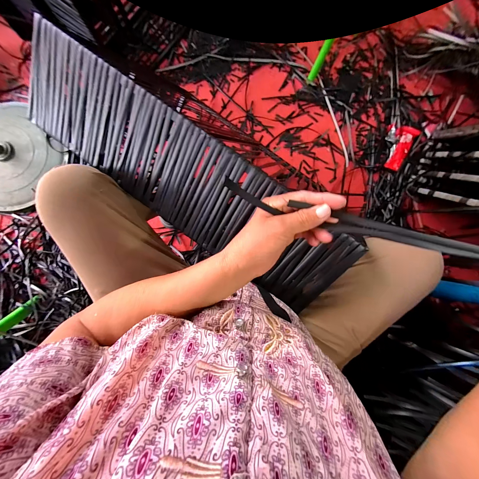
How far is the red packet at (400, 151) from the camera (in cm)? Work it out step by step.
Opposite edges: (411, 127), (386, 168)
Actual size ~ 20.1 cm
Size in pixels = sqrt((411 - 386)**2 + (168 - 127)**2) = 48 px
Focal length ~ 210 px
Distance = focal length * actual size / size in pixels = 210 * 20.1 / 48 = 87.9 cm
